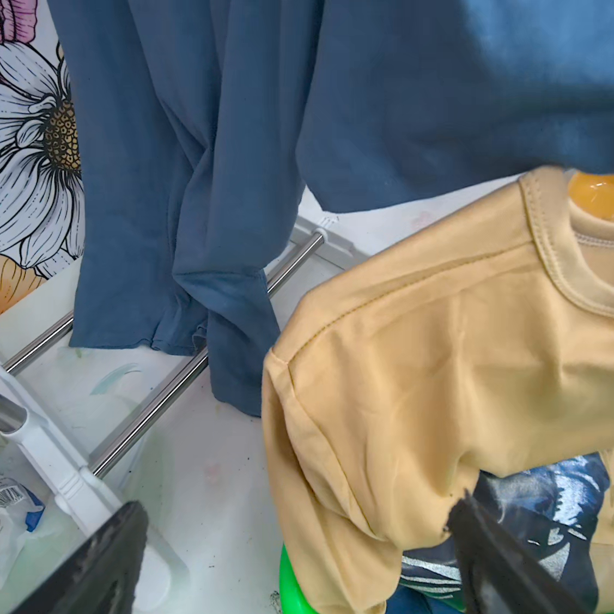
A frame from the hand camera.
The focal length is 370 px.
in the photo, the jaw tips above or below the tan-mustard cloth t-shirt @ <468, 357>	below
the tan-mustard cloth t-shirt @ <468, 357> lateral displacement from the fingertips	74 mm to the right
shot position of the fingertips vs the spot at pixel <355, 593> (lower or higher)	higher
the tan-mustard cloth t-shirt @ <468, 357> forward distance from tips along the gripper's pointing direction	75 mm
